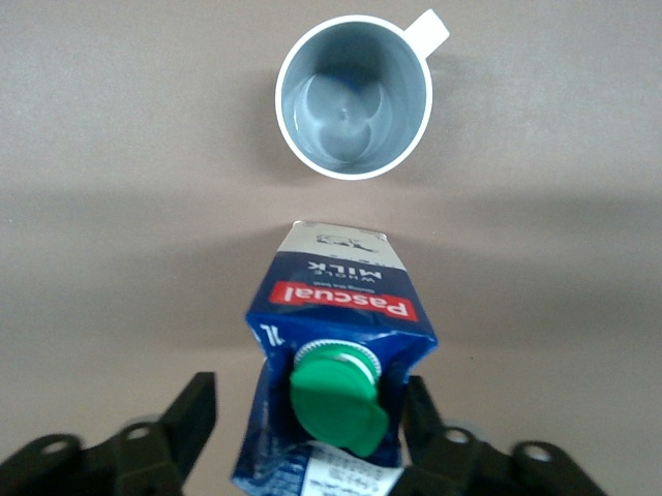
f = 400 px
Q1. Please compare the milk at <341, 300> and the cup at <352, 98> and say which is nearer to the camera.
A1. The milk

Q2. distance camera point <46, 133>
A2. 299 millimetres

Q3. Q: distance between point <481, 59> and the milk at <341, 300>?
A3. 233 millimetres

